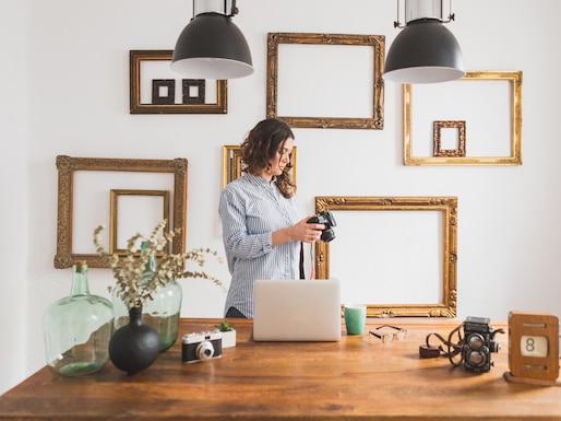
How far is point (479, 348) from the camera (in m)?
1.57
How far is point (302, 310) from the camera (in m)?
1.81
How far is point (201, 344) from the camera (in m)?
1.62
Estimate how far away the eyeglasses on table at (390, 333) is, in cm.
190.3
